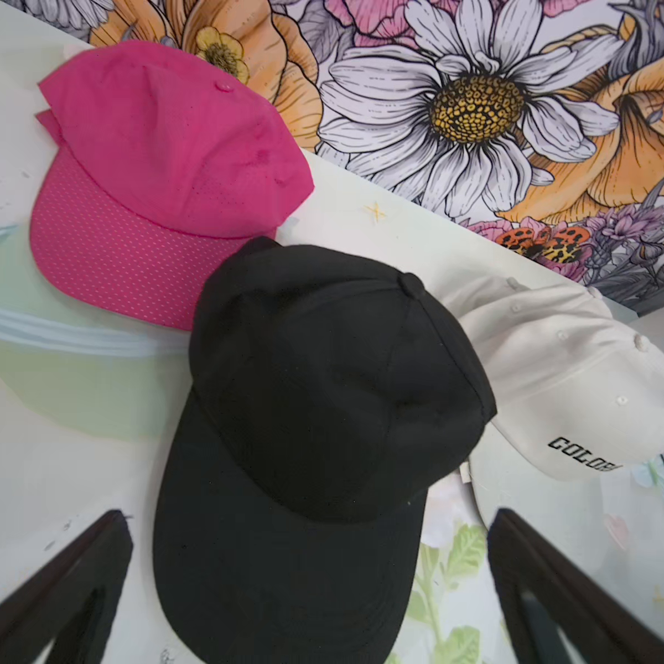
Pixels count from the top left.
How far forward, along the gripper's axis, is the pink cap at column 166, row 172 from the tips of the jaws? 0.216m
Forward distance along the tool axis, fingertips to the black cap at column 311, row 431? 0.080m
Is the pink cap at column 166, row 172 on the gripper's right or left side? left
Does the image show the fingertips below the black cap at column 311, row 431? yes
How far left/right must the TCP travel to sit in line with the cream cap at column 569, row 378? 0.206m to the right
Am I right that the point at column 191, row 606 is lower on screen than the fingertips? yes
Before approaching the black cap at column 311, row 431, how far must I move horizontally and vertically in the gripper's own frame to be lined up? 0.001m to the left and 0.042m down
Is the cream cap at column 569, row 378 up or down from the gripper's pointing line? down
